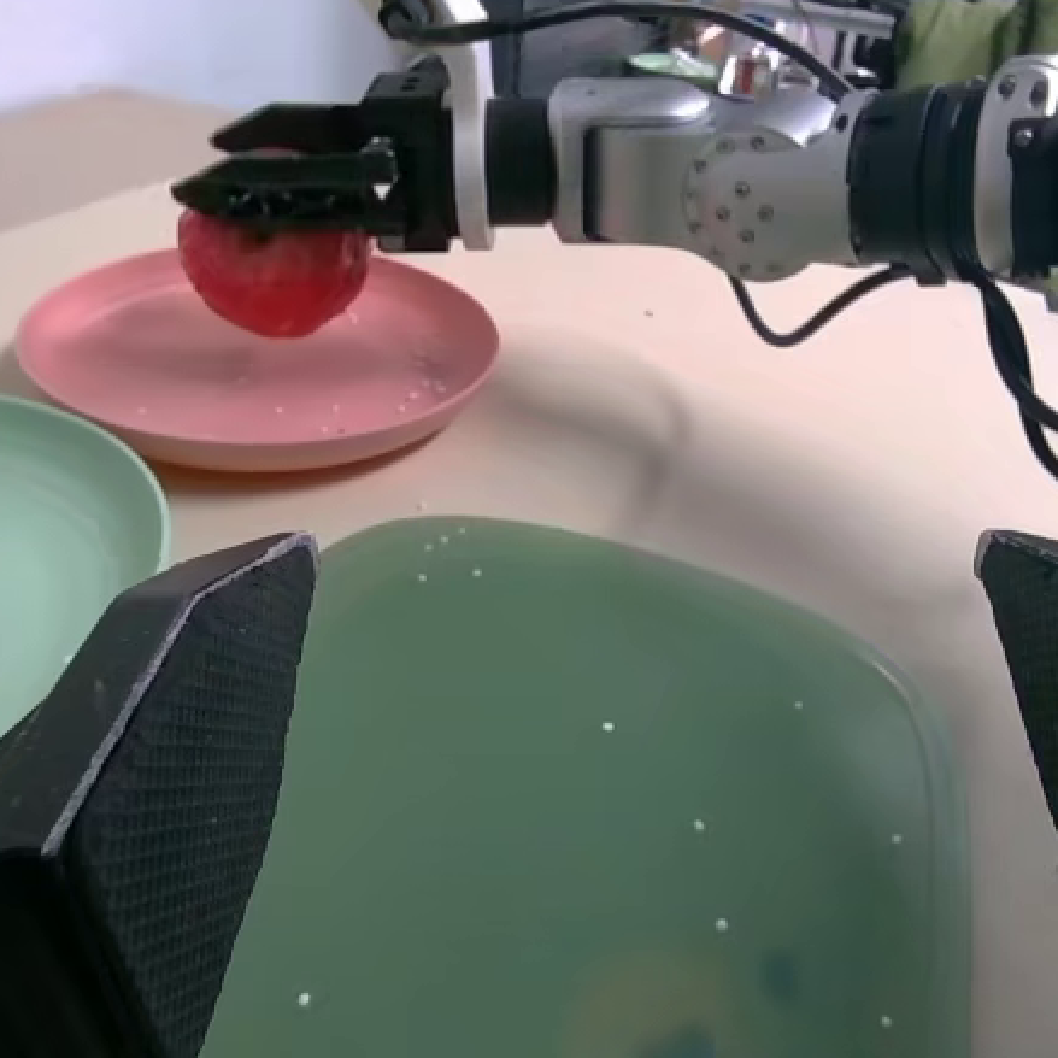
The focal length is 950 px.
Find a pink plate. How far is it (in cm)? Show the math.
Location: (124, 345)
Edge pixels: (17, 355), (487, 371)
Span in pixels = √((487 - 17)² + (371 - 355)²) = 470 px
Actual span ≈ 18.4 cm
Distance = focal length · actual span / span in pixels = 950 · 18.4 / 470 = 37.2 cm
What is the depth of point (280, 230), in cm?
36.2
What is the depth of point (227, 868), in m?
0.075
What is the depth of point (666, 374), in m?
0.464
